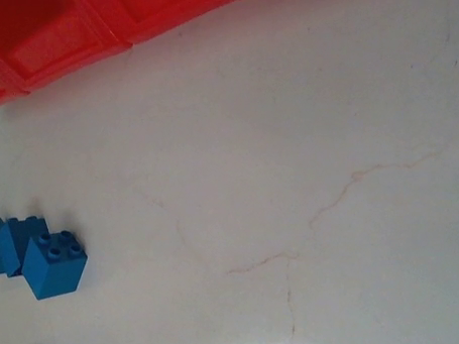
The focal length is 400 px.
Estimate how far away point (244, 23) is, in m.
0.19
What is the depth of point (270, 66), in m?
0.18
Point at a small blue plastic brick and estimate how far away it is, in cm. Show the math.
Pixel: (54, 257)
Edge pixels: (47, 233), (61, 294)
Size in the image = √((61 - 47)² + (294 - 233)²) = 63 px
Physical size ≈ 4.9 cm
Depth = focal length · physical size / size in the image = 400 · 4.9 / 63 = 31.1 cm
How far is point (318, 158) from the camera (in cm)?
16.9
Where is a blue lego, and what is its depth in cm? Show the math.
Pixel: (12, 239)
Edge pixels: (3, 262), (33, 216)
Size in the image = √((33 - 3)² + (262 - 216)²) = 55 px
Physical size ≈ 4.6 cm
Depth = focal length · physical size / size in the image = 400 · 4.6 / 55 = 33.5 cm
